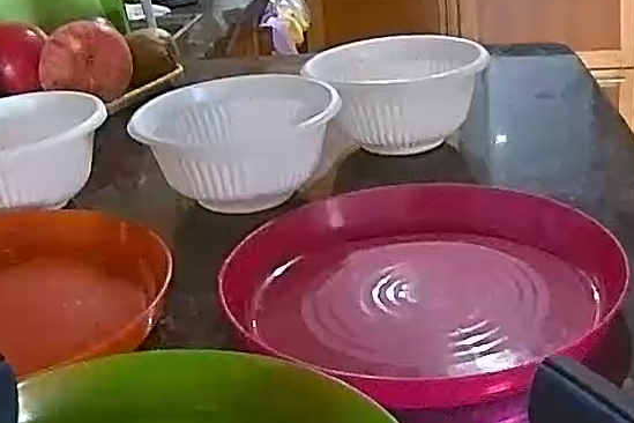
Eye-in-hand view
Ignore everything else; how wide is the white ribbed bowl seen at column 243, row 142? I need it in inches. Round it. 4 in
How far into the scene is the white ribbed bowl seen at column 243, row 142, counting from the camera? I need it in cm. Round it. 47 cm
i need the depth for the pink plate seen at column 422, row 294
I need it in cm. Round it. 40 cm
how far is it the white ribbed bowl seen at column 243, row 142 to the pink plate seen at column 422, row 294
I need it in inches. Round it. 5 in
